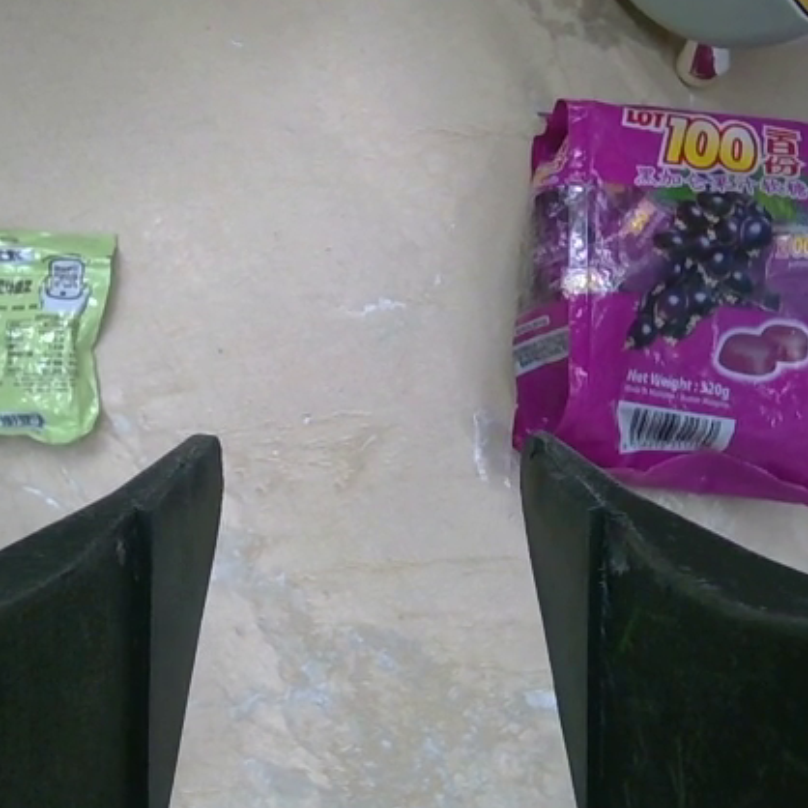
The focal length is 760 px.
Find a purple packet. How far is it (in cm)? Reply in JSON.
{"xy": [683, 343], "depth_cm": 31.1}
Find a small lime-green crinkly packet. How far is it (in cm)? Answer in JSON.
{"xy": [0, 308], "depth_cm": 32.9}
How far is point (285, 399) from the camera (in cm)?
34.4
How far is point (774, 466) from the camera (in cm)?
31.4
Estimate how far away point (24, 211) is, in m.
0.35
